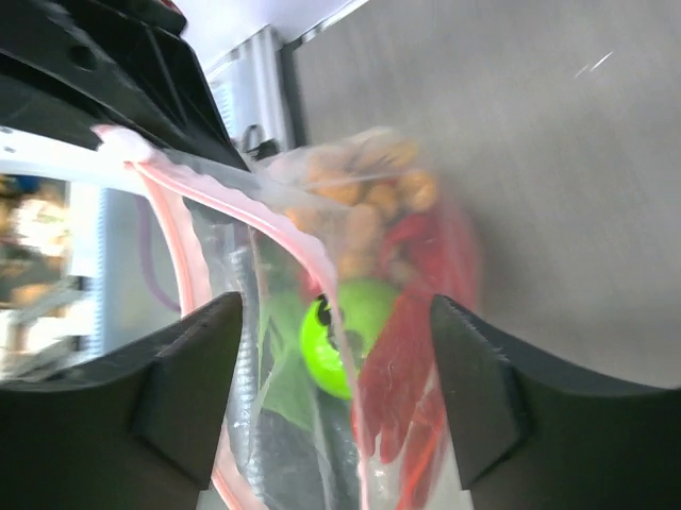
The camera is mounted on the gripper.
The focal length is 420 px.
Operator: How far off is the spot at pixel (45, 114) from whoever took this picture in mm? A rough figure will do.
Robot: approximately 144 mm
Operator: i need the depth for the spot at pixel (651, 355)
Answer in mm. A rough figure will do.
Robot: approximately 327 mm
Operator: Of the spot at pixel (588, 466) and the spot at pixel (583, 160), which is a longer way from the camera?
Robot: the spot at pixel (583, 160)
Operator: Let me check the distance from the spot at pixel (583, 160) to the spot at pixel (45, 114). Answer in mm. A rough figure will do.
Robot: approximately 404 mm
